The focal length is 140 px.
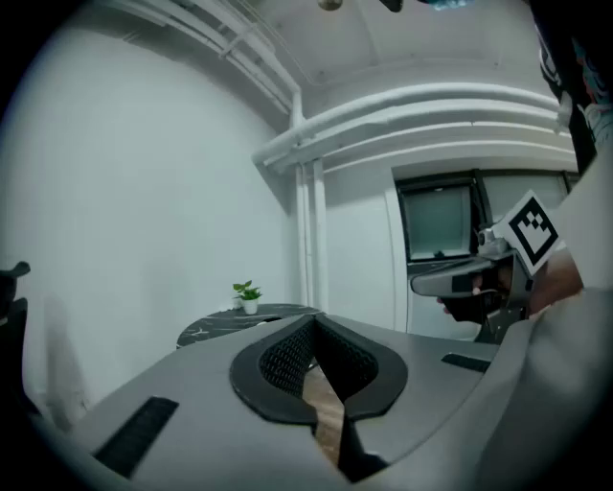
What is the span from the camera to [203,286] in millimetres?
786

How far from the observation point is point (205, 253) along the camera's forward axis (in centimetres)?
82.2

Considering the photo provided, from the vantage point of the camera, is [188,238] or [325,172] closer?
[188,238]

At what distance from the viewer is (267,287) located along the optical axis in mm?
1262

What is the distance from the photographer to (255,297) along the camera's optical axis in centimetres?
86.8

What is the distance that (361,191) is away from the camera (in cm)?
120.5

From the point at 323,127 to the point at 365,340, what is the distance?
47.25 inches

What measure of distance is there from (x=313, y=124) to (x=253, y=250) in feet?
3.561

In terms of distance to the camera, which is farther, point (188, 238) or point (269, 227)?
point (269, 227)

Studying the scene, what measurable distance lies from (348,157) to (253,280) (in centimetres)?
143.2

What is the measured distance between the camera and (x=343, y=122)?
0.816m

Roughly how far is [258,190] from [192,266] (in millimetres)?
840

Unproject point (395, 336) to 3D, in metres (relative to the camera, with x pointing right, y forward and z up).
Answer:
(0.049, 0.068, -0.052)

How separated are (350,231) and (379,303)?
2.194 ft

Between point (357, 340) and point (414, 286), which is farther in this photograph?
point (414, 286)

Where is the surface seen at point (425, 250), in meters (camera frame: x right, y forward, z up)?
(1.131, 1.187, -0.057)

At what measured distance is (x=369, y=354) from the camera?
0.188ft

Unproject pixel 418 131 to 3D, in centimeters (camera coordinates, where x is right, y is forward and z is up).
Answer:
(88.8, 83.4, 92.7)

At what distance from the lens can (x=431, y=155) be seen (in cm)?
87.7

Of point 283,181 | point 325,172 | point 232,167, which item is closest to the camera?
point 232,167

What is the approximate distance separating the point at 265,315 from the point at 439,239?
1.626 meters

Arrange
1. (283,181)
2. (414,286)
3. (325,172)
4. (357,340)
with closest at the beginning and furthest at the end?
1. (357,340)
2. (414,286)
3. (325,172)
4. (283,181)

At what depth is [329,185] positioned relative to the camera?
1.362 metres
